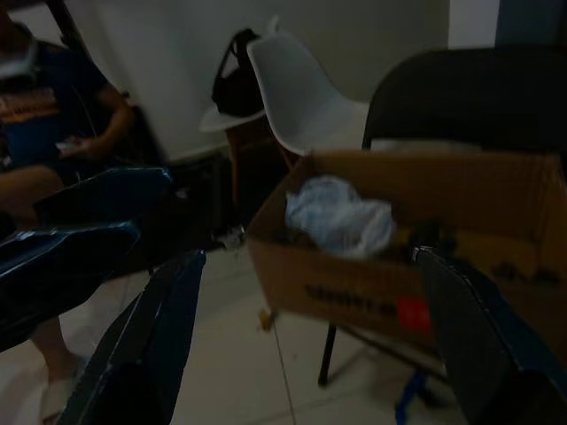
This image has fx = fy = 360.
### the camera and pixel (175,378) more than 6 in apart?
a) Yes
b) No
b

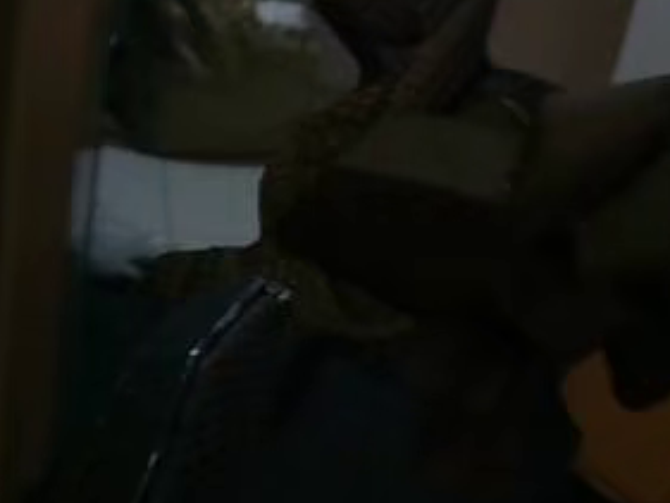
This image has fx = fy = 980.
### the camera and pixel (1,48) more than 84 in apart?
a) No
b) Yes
a

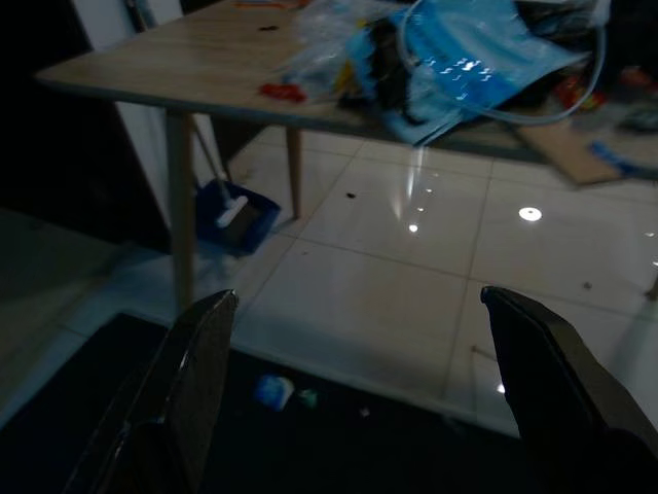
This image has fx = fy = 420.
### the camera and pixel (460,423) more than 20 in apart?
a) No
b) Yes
b

